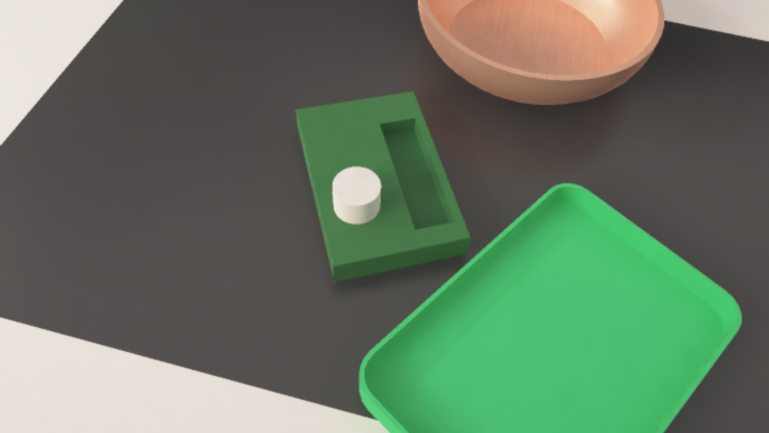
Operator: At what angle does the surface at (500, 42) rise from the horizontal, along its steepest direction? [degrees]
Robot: 0
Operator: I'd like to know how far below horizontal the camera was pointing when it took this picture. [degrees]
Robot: 56
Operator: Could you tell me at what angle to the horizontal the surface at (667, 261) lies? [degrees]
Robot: 89
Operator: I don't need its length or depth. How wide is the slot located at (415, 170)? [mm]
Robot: 25
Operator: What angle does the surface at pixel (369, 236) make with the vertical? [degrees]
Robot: 90
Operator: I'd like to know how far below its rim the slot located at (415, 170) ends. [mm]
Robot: 12
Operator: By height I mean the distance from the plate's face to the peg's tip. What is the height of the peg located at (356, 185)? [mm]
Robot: 19
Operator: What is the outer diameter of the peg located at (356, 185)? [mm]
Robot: 28
